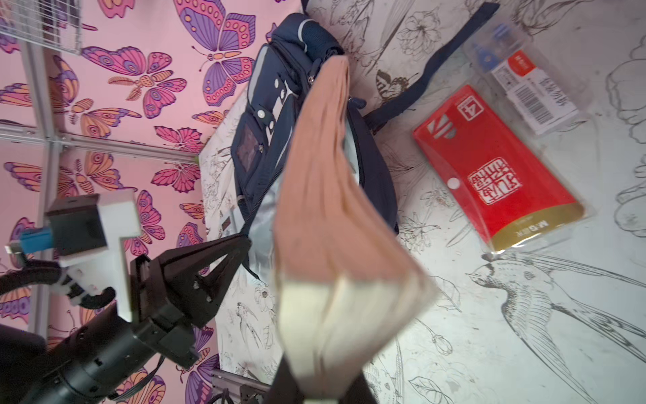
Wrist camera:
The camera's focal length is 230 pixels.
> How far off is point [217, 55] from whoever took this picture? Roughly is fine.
About 57 cm.
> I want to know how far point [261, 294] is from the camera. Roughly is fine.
About 56 cm.
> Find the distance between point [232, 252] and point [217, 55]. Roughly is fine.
About 54 cm.
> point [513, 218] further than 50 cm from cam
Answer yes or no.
No.
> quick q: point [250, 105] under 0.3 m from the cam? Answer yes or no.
No.
